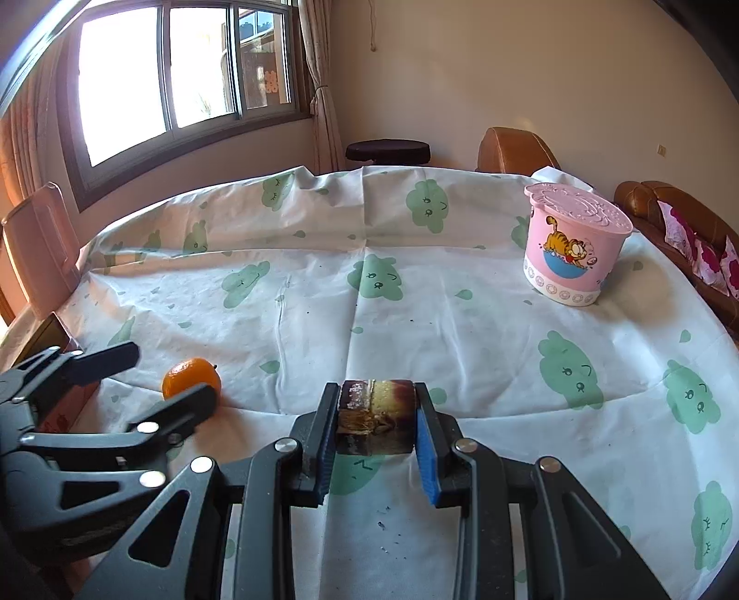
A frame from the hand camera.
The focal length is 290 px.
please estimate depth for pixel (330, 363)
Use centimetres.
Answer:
17.0 cm
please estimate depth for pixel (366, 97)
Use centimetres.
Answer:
180.0 cm
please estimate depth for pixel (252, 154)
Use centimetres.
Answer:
143.7 cm
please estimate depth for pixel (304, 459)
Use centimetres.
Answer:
7.2 cm
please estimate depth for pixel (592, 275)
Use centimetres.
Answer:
17.7 cm
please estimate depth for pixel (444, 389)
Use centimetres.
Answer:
15.4 cm
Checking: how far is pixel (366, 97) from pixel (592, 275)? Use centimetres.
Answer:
241.0 cm
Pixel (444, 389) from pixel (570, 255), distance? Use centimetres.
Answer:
14.4 cm
